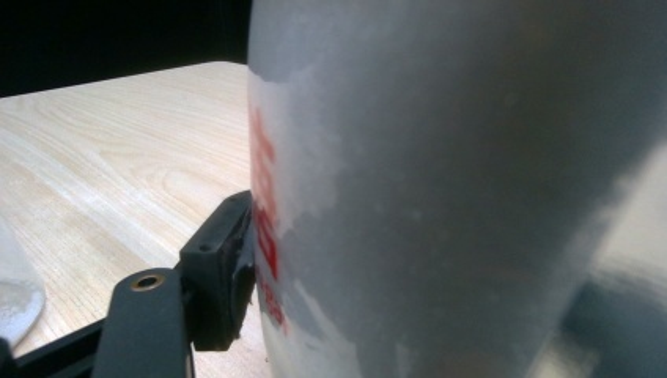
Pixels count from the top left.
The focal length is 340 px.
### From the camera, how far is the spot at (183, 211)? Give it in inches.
About 9.1 in.

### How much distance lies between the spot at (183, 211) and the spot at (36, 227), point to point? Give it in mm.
approx 89 mm

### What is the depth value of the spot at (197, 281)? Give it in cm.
6.8 cm or so.

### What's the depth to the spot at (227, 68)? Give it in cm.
It's about 61.0 cm away.

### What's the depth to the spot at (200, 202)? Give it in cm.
24.2 cm.

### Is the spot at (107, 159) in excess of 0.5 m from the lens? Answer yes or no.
no

